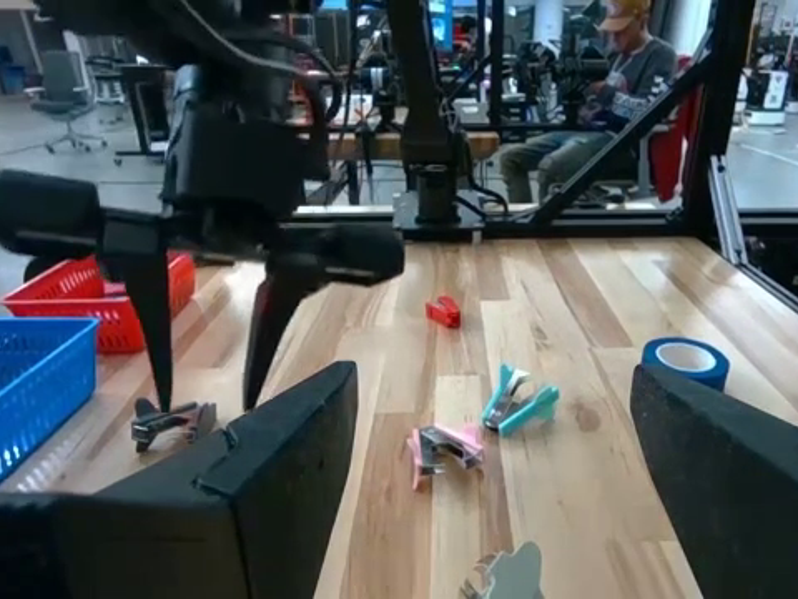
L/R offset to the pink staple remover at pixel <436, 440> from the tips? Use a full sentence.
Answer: I need to move sideways to line up with the pink staple remover at pixel <436, 440>, and the move is 1.9 cm left.
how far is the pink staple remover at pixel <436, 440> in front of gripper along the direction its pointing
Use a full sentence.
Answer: Only counting the approach direction, the pink staple remover at pixel <436, 440> is forward of the fingertip plane by 20.0 cm.
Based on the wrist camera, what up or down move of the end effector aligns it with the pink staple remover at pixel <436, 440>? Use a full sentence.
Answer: Looking through the wrist camera, the vertical separation between the gripper's forward line and the pink staple remover at pixel <436, 440> is 14.4 cm down.
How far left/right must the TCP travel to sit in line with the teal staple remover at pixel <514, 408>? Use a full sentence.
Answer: The lateral move that lines the hand up with the teal staple remover at pixel <514, 408> is 3.6 cm right.
